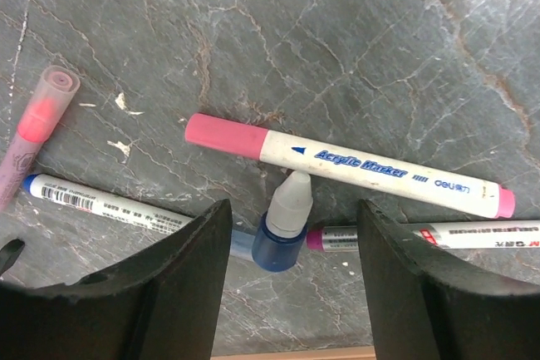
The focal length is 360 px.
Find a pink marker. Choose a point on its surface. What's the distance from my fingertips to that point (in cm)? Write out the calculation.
Where the fingertips would meet: at (294, 206), depth ≈ 14.9 cm
Pink marker: at (473, 195), depth ≈ 12.6 cm
Forward = object depth - fingertip depth = 12.6 - 14.9 = -2.3 cm
Right of the fingertips ≈ 6.3 cm
Down from the fingertips ≈ -0.7 cm
Straight-line distance = √(forward² + right² + down²) = √((-2.3)² + 6.3² + (-0.7)²) = 6.7 cm
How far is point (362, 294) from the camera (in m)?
0.188
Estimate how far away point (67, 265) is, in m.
0.236
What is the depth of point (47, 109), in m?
0.143
